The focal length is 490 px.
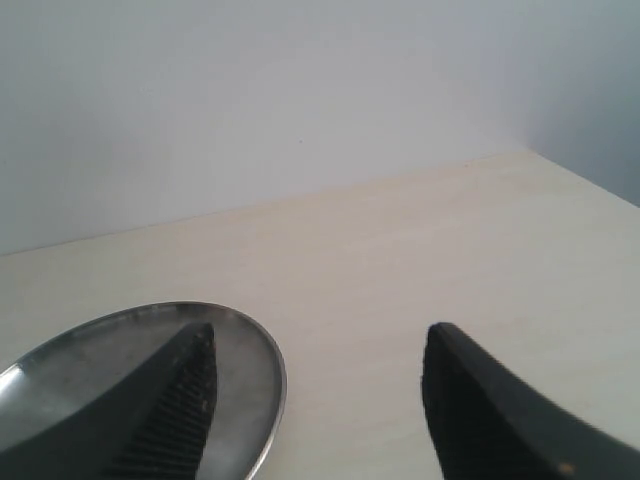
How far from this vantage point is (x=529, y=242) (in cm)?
53.0

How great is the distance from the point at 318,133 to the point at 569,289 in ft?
1.234

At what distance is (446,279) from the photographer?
0.491m

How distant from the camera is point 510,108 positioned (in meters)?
0.721

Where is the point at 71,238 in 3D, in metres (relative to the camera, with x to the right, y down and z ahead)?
(-0.351, 0.026, 0.707)

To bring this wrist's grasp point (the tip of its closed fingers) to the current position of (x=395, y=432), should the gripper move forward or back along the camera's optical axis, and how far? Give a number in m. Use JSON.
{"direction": "forward", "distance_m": 0.221}

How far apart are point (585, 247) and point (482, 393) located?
487 millimetres

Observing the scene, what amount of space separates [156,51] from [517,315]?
19.44 inches

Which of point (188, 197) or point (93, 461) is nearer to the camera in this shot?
point (93, 461)

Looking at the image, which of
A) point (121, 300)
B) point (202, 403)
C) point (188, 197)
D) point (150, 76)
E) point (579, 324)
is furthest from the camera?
point (188, 197)

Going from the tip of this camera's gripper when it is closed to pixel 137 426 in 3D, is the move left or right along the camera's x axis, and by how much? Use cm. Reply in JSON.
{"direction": "left", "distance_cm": 2.8}

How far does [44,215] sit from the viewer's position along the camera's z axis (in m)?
0.682

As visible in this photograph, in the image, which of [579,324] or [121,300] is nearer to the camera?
[579,324]

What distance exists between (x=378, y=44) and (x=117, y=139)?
360 millimetres

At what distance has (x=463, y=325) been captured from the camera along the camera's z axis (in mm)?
428

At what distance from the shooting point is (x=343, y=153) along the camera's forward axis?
2.334ft

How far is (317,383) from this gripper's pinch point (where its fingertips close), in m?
0.288

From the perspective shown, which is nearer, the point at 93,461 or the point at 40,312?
the point at 93,461

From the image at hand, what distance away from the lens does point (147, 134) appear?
2.124 ft

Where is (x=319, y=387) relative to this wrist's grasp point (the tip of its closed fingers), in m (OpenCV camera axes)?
(-0.001, 0.098, 0.267)

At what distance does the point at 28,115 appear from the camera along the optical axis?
61.0 cm

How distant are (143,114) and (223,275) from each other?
0.240 meters

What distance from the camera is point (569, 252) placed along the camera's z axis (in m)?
0.503

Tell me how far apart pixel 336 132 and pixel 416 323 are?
33.8 centimetres

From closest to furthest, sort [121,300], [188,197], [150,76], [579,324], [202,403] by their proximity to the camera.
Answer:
[202,403] < [579,324] < [121,300] < [150,76] < [188,197]

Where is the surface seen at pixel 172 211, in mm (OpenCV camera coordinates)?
(-211, -12, 712)

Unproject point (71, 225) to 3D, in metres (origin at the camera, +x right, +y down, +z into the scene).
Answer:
(-0.346, 0.008, 0.696)
